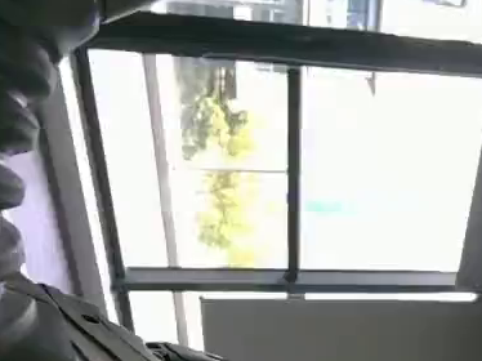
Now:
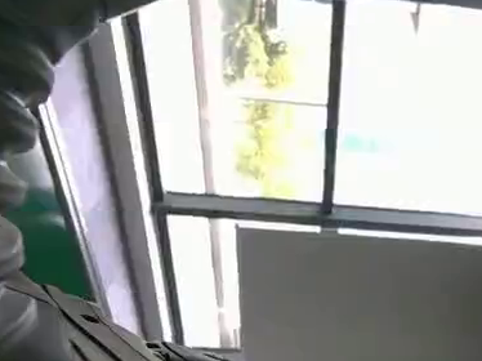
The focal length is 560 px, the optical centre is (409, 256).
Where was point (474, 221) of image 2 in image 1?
[441, 276]
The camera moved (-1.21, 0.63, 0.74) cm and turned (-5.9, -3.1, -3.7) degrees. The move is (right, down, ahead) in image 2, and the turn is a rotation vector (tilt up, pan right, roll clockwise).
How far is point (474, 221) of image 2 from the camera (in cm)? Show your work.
Match in image 1: (441, 276)
Lens distortion: small
With the camera's turn undone = (441, 276) rotated by (5.9, 3.1, 3.7) degrees = (472, 221)
Disparity in x = 472 − 474 = -2 px, too small to triangulate
Estimated depth ≈ 403.2 cm
